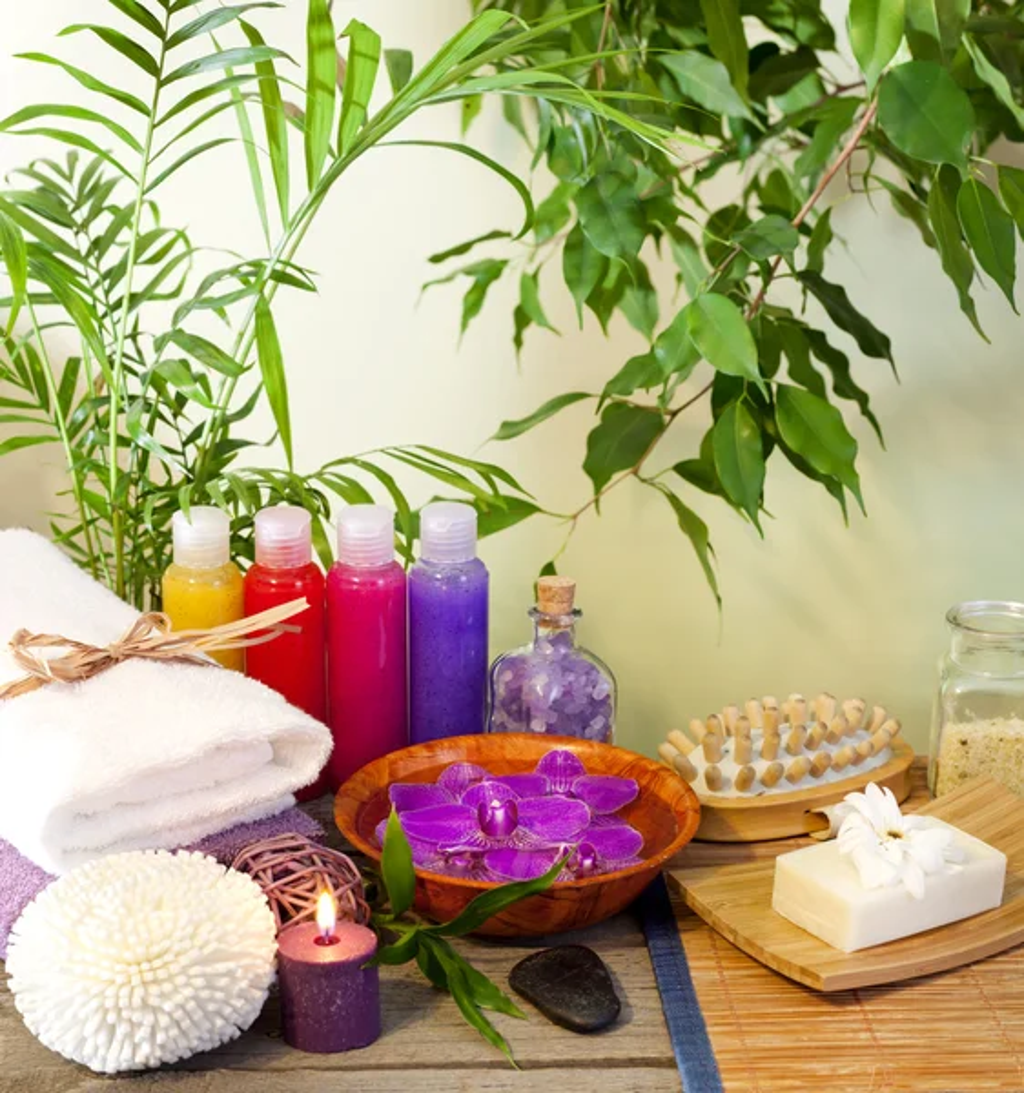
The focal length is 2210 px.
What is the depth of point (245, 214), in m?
1.228
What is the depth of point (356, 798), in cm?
95.0
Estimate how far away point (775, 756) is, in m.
1.010
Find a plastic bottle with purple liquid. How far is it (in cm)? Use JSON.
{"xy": [447, 627], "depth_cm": 102.1}
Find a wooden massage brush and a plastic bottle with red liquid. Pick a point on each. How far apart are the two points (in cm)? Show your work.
Wooden massage brush: at (786, 751), depth ~ 102.0 cm
Plastic bottle with red liquid: at (308, 640), depth ~ 102.4 cm
Difference across the image ~ 22.7 cm
Depth difference = 102.4 - 102.0 = 0.4 cm
Straight-line distance = sqrt(difference across the image**2 + depth difference**2) = sqrt(22.7**2 + 0.4**2) = 22.7 cm
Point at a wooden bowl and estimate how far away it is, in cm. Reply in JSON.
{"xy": [523, 755], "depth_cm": 99.7}
